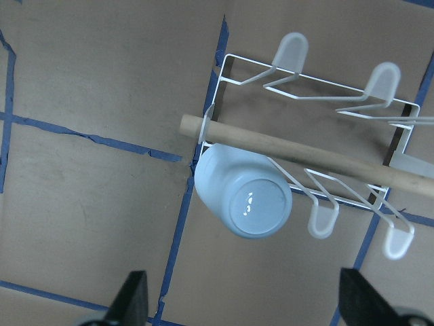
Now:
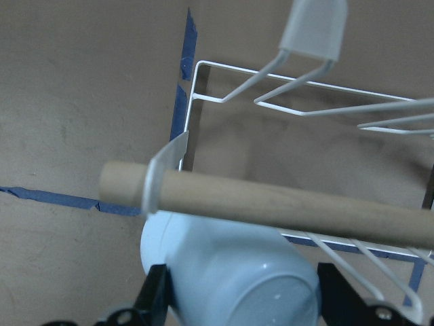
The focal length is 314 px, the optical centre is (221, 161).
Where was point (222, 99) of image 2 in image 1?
[240, 82]
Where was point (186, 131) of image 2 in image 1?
[213, 103]
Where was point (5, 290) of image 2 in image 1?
[81, 206]
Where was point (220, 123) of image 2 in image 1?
[239, 100]
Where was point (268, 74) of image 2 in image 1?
[275, 67]
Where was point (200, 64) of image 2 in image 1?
[227, 56]
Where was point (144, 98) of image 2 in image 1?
[186, 79]
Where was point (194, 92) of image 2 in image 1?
[222, 75]
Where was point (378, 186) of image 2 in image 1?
[348, 154]
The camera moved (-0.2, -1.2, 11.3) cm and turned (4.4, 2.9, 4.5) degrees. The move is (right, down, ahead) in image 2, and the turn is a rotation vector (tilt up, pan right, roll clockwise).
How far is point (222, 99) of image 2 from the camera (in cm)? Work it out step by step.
Same point in image 1: (240, 82)
Lens distortion: small
With the camera's turn undone = (240, 82) rotated by (-4.4, -2.9, -4.5) degrees = (219, 107)
Parallax in y = 107 - 99 = 8 px, too small to triangulate
Estimated depth ~ 25.7 cm
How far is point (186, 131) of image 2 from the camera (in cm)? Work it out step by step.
Same point in image 1: (213, 103)
Lens distortion: small
With the camera's turn undone = (213, 103) rotated by (-4.4, -2.9, -4.5) degrees = (194, 129)
Parallax in x = 194 - 186 = 8 px, too small to triangulate
Estimated depth ~ 26.0 cm
